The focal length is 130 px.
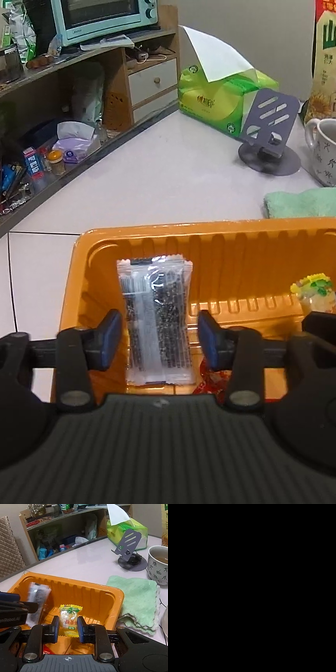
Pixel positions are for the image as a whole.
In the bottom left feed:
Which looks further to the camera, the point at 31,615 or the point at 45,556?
the point at 45,556

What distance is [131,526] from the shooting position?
340mm

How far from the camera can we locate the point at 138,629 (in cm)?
20.8

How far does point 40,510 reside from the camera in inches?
30.92

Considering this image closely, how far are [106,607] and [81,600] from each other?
0.05m

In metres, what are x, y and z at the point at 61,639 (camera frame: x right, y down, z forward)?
(-0.038, 0.092, 0.216)

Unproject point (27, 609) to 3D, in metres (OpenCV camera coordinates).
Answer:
(-0.077, 0.029, 0.162)

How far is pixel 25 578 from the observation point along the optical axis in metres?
0.26

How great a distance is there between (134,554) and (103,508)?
69.1 centimetres

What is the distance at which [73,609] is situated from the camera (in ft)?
0.50

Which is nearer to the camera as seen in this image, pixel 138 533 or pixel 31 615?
pixel 31 615

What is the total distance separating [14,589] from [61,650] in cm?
15.3

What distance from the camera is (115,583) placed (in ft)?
0.87

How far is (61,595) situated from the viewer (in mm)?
243

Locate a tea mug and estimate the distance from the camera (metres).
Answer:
(164, 564), 0.222 metres

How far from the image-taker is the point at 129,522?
33.5cm

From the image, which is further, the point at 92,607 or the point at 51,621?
the point at 51,621

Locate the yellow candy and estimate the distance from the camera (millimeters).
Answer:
[69, 620], 141 millimeters

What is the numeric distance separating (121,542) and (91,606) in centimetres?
20.4
